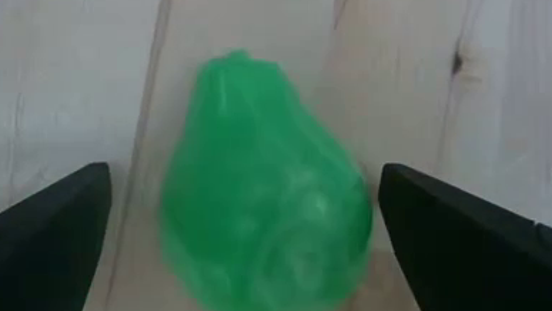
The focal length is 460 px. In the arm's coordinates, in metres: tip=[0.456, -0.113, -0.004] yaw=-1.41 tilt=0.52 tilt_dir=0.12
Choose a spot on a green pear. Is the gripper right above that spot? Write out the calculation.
Green pear: pixel (267, 196)
Spot straight below the gripper: (253, 183)
Gap right in the picture ~ 0.002 m
Gap up in the picture ~ -0.002 m
Picture right, in the arm's axes = (cos(yaw), sin(yaw)) = (cos(-1.41), sin(-1.41)) = (0.160, -0.987)
Picture up, in the arm's axes = (-sin(yaw), cos(yaw)) = (0.987, 0.160)
Move = gap right * picture right + gap up * picture up = 0.002 * (0.160, -0.987) + (-0.002) * (0.987, 0.160) = (-0.002, -0.002) m
Goal = tip + move = (0.456, -0.113) + (-0.002, -0.002) = (0.454, -0.115) m
Distance to move = sqrt((-0.002)**2 + (-0.002)**2) = 0.003 m
Lined up (within 0.02 m)? 0.003 < 0.02, so yes
